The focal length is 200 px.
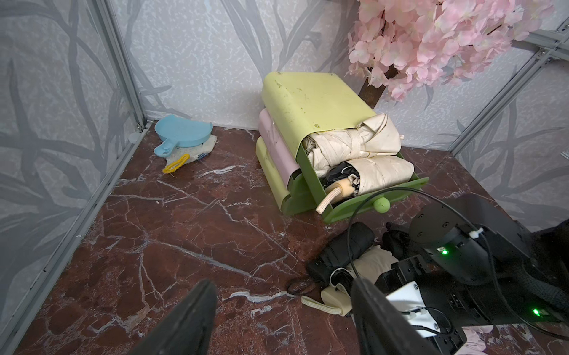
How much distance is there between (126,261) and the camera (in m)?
0.35

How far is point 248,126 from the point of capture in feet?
2.31

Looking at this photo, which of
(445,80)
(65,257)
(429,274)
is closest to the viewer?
(429,274)

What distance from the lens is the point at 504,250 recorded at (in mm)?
168

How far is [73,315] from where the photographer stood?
11.46 inches

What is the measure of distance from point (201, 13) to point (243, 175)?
383 millimetres

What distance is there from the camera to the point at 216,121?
681 millimetres

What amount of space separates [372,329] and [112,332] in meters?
0.39

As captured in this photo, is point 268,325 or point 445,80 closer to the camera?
point 268,325

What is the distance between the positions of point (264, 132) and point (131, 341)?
0.41 meters

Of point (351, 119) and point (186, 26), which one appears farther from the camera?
point (186, 26)

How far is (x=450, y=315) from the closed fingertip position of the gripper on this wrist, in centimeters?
24.4

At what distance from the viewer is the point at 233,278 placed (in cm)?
36.4

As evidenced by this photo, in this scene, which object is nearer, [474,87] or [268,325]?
[268,325]

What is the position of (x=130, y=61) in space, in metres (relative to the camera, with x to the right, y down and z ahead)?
(-0.406, -0.287, 0.526)

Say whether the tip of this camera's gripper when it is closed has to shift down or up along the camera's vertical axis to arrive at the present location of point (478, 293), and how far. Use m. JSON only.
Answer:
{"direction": "down", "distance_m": 0.059}

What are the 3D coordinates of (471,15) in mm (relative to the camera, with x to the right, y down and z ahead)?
(264, -212, 279)

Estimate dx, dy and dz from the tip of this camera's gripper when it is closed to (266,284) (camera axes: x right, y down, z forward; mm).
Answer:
(-31, 137, 272)

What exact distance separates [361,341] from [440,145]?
1024mm

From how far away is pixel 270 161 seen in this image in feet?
1.56

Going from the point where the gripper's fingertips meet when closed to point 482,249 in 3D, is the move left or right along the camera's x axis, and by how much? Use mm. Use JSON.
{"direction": "right", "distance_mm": 177}

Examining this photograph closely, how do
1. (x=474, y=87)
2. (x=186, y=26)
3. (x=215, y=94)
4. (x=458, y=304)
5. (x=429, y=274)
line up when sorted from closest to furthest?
(x=458, y=304) → (x=429, y=274) → (x=186, y=26) → (x=215, y=94) → (x=474, y=87)

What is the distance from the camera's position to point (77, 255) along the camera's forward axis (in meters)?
0.34

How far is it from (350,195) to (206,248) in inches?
11.27

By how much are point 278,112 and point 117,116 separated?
476 mm

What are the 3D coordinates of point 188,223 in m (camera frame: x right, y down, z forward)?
(-0.199, 0.092, 0.416)

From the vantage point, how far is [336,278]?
1.143ft
